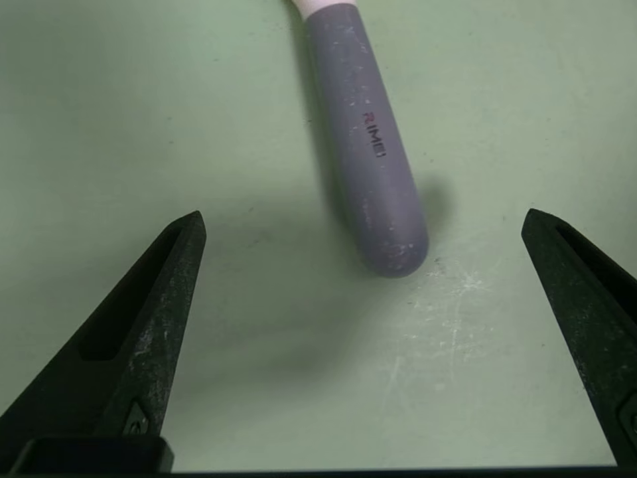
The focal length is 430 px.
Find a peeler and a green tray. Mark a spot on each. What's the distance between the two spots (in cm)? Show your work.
Peeler: at (365, 146), depth ≈ 12.8 cm
Green tray: at (74, 133), depth ≈ 13.4 cm
Offset in the image plane ≈ 9.1 cm
Depth offset = 13.4 − 12.8 = 0.6 cm
Total distance = √(offset in the image plane² + depth offset²) = √(9.1² + 0.6²) = 9.1 cm
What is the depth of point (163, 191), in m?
0.139
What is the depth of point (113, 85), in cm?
13.4
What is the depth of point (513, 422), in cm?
16.6
